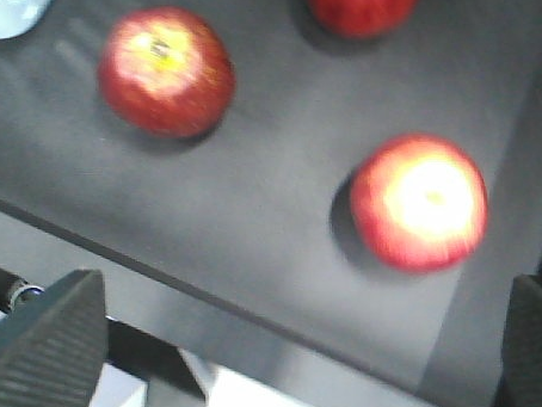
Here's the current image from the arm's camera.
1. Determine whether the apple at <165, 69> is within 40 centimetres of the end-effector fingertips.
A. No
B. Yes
B
